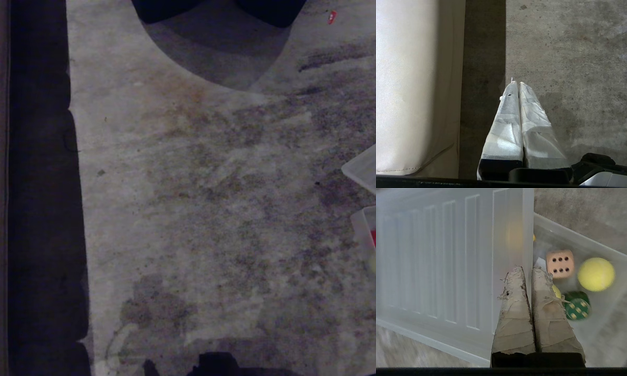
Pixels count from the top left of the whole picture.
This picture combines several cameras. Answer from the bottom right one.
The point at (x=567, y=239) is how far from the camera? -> 13.5 inches.
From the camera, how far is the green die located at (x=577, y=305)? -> 13.0 inches.
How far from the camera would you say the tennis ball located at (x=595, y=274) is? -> 12.1 inches.
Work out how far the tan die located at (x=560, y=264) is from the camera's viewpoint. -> 12.6 inches.
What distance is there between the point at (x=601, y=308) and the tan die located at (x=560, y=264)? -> 6.2 inches.
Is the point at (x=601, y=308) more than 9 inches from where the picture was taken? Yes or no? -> Yes.
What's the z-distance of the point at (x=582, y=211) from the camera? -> 13.5 inches.
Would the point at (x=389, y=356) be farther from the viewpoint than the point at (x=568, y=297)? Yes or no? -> Yes.
